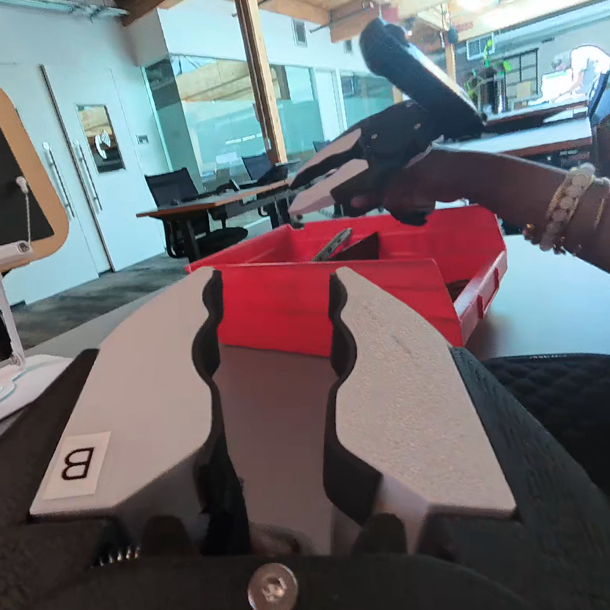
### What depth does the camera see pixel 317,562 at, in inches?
2.1 inches

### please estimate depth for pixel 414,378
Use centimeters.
9.3 centimeters

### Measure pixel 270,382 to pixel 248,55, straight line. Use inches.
200.2 inches

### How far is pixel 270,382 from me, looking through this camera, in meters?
0.393 meters

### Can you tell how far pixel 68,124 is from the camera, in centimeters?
465.9 centimeters

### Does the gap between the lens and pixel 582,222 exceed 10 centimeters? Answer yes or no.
yes

